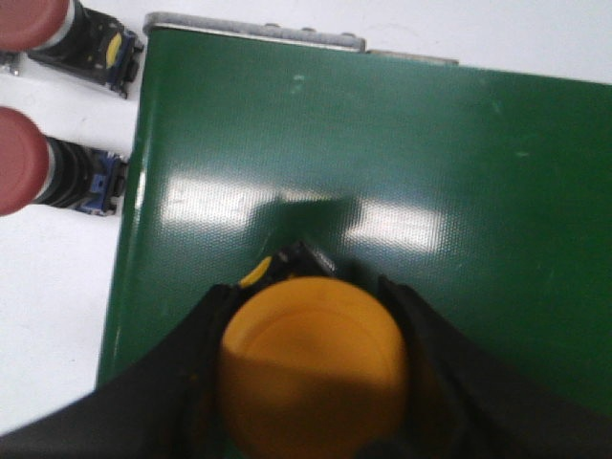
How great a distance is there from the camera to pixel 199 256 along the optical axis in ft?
0.537

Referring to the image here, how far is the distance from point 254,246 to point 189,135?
45 millimetres

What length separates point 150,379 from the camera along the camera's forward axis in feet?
0.246

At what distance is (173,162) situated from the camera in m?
0.165

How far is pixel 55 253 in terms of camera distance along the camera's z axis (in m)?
0.236

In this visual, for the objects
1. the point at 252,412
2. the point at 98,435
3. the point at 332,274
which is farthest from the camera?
the point at 332,274

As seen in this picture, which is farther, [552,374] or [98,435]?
[552,374]

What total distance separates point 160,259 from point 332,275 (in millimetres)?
64

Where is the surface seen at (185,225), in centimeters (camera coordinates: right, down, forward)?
(-4.3, 0.6, 16.4)

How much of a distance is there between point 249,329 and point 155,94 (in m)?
0.105

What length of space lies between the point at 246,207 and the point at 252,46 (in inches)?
2.23

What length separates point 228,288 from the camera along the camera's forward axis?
11.5 centimetres

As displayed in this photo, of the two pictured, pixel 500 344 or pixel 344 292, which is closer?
pixel 344 292

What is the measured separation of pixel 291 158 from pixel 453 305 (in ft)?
0.247

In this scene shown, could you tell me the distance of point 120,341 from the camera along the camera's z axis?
0.536 feet

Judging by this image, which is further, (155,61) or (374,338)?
(155,61)

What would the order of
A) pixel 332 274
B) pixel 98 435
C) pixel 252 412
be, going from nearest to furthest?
pixel 98 435 → pixel 252 412 → pixel 332 274

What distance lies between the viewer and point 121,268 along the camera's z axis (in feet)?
0.542

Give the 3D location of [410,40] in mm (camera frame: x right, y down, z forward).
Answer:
(52, -83, 234)

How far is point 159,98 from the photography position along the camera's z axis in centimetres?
16.6

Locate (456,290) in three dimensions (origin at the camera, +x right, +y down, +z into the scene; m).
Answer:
(0.051, 0.028, 0.161)

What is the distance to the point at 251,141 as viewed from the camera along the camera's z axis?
16.4 cm

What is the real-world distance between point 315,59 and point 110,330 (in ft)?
0.388
